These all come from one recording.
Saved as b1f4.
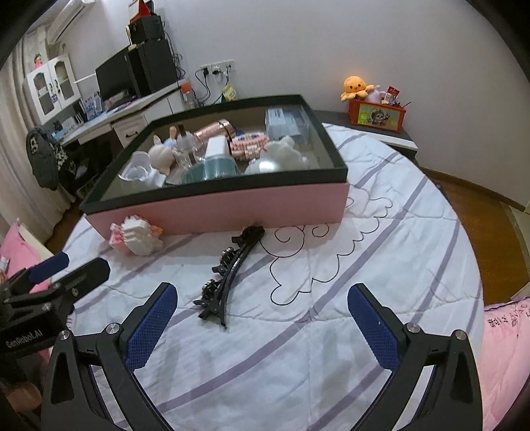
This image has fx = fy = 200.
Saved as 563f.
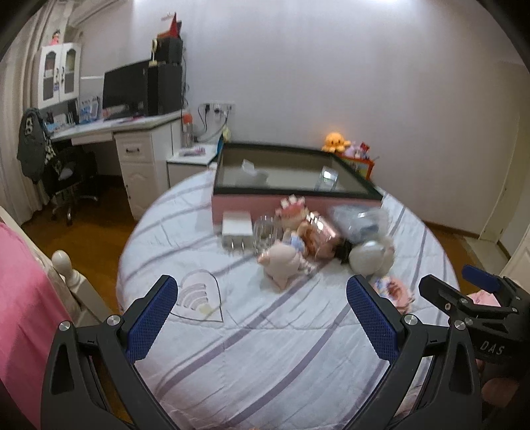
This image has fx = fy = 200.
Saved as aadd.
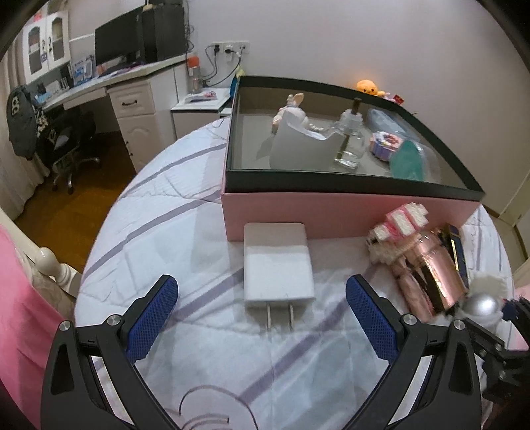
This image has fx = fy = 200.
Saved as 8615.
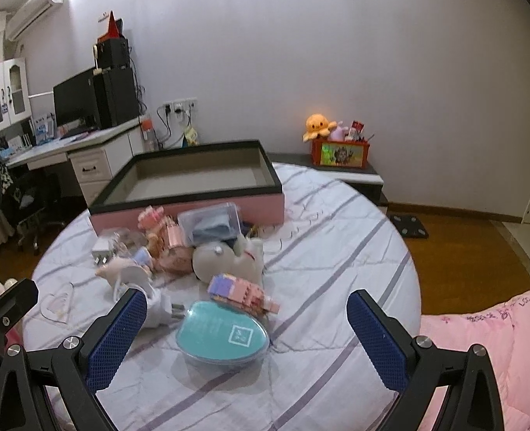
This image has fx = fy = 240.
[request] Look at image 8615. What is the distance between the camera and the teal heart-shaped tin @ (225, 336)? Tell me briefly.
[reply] Estimated at 6.3 inches.
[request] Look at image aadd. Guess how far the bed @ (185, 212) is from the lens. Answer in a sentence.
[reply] The camera is 5.9 inches from the bed @ (185, 212).
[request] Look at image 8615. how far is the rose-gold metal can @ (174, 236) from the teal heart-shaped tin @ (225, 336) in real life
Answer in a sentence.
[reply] It's about 5.4 inches.
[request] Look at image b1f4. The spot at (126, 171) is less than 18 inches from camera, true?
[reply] Yes.
